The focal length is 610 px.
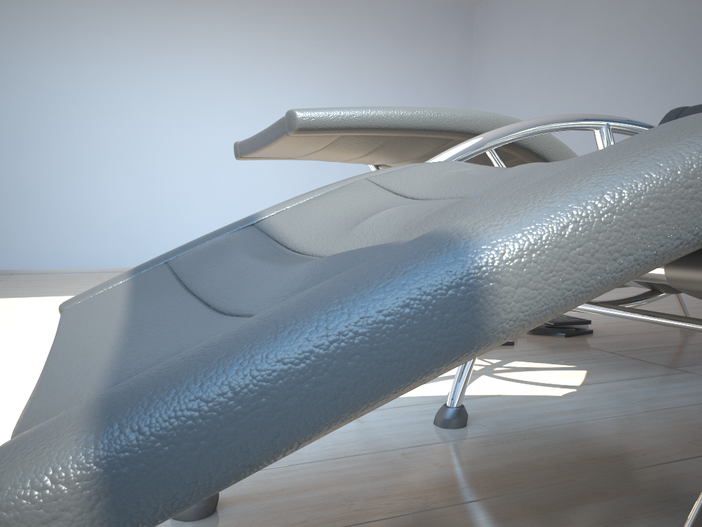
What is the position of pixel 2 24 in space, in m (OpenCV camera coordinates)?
(-2.96, -2.03, 5.15)

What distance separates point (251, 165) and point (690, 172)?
592 cm

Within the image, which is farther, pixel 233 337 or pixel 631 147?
pixel 631 147

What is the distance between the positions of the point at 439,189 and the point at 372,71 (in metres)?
6.07

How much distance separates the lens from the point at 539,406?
1.51 m

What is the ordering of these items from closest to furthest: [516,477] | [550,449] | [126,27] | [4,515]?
[4,515], [516,477], [550,449], [126,27]

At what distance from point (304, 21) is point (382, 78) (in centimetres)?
100

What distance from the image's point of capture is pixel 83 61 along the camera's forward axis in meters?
5.41

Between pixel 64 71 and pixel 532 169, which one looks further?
pixel 64 71

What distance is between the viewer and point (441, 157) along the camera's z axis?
3.51ft

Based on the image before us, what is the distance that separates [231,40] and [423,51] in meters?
2.12

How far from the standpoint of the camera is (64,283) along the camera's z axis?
456 centimetres

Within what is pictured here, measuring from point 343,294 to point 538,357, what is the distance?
1.93m

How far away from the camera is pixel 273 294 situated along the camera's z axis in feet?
1.22

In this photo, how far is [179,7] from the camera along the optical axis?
569cm

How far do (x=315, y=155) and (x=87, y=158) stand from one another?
4533 mm

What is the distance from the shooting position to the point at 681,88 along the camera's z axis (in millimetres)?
4479

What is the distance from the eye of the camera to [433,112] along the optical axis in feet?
4.45

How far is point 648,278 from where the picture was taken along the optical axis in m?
0.44

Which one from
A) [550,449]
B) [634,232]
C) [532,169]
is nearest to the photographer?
[634,232]

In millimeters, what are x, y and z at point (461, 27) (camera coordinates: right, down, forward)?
(1249, -2665, 6860)

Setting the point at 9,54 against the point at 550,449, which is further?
the point at 9,54

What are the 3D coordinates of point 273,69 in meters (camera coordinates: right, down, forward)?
(-0.77, -1.93, 6.07)
